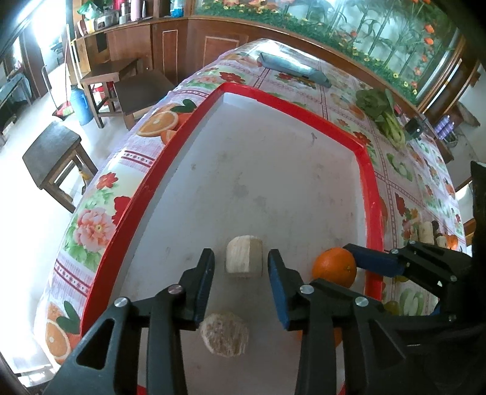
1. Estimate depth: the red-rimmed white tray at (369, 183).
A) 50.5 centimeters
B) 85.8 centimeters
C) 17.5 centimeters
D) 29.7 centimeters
C
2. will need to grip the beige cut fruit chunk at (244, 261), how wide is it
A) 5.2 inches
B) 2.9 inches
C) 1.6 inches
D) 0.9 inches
D
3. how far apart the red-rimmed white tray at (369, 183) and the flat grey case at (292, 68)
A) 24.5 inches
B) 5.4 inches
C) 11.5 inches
C
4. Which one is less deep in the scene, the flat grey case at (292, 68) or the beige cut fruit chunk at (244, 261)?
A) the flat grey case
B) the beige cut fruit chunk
B
